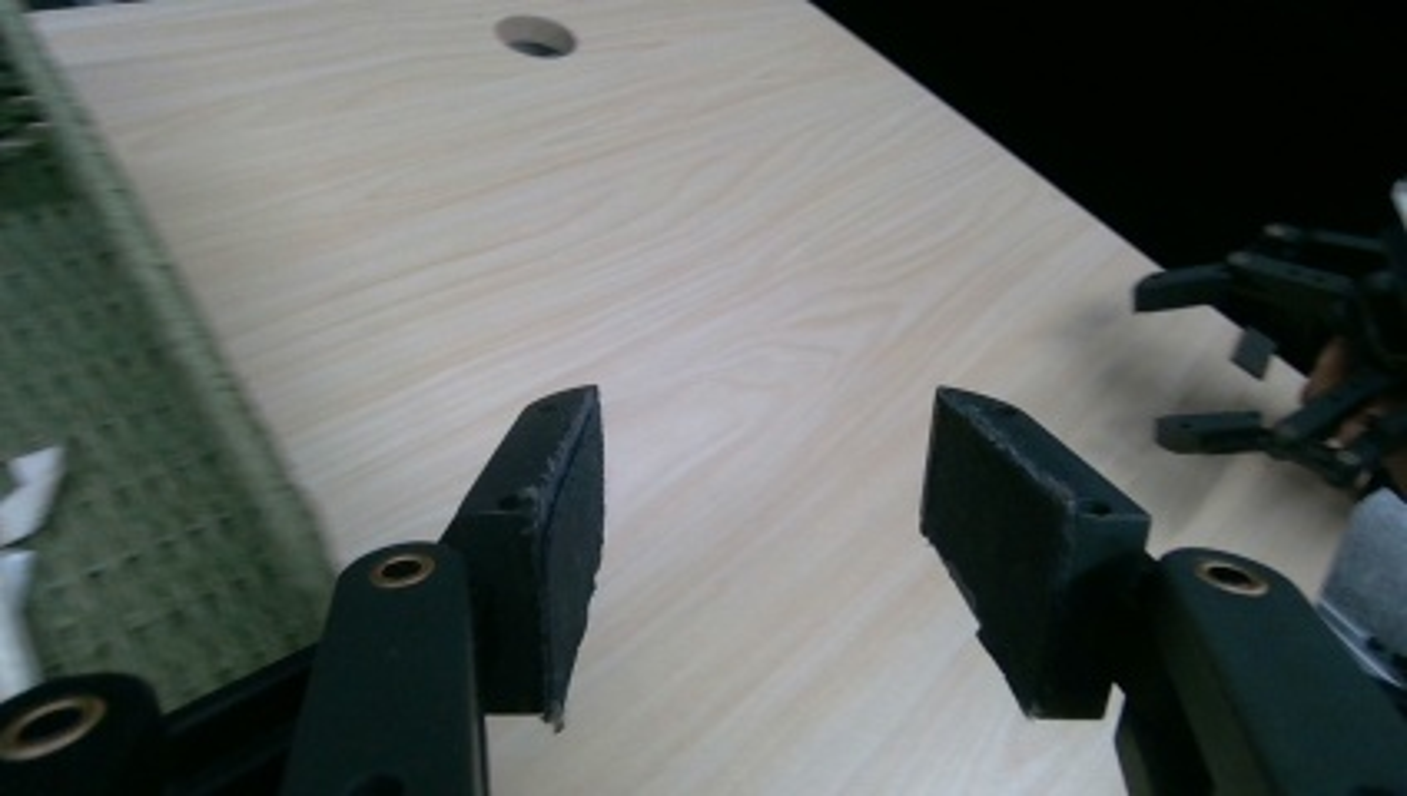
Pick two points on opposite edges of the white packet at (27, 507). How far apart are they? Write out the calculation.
Actual span ≈ 2.7 cm
Opposite edges: (20, 539), (41, 449)
Span in pixels = √((41 − 20)² + (539 − 449)²) = 92 px
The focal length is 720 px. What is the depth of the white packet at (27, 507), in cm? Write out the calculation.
Distance = focal length × actual span / span in pixels = 720 × 2.7 / 92 = 21.1 cm
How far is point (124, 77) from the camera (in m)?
0.33
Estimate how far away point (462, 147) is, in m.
0.37
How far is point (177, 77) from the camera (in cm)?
34.2
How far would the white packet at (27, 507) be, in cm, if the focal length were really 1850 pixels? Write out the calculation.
Distance = focal length × actual span / span in pixels = 1850 × 2.7 / 92 = 54.3 cm
